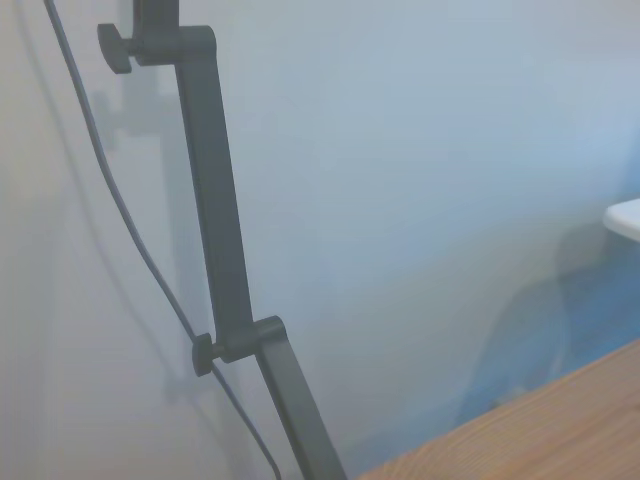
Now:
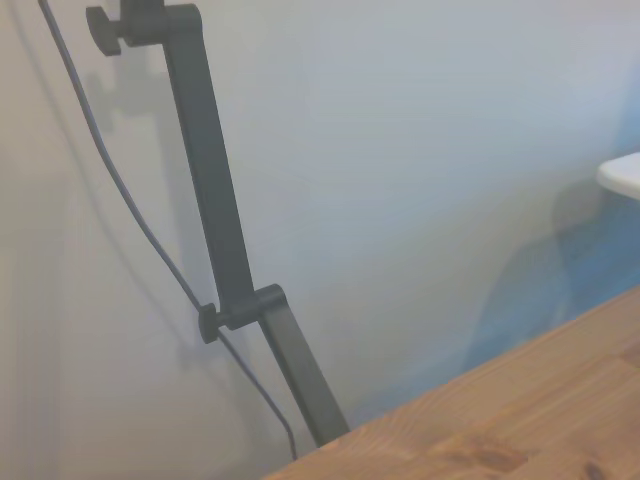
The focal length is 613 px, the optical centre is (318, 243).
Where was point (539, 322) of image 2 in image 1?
[537, 368]
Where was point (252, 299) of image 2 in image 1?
[250, 331]
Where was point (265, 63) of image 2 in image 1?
[275, 90]
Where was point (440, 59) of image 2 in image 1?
[450, 96]
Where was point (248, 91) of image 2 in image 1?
[257, 117]
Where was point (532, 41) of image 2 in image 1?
[542, 84]
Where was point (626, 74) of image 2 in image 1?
[633, 121]
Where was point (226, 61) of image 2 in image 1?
[236, 86]
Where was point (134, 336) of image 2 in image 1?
[123, 364]
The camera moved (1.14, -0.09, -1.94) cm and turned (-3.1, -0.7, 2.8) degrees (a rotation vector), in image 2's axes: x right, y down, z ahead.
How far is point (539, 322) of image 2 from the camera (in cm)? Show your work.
In image 1: (537, 368)
Lens distortion: small
Corrected for the turn = (537, 368) rotated by (3.1, 0.7, -2.8) degrees = (548, 323)
Shift in x = 548 - 539 = 9 px, too small to triangulate
Estimated depth ~ 113.2 cm
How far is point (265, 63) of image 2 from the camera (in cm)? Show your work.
In image 1: (275, 90)
Lens distortion: small
Corrected for the turn = (275, 90) rotated by (3.1, 0.7, -2.8) degrees = (274, 57)
Shift in x = 274 - 265 = 9 px, too small to triangulate
Estimated depth ~ 64.6 cm
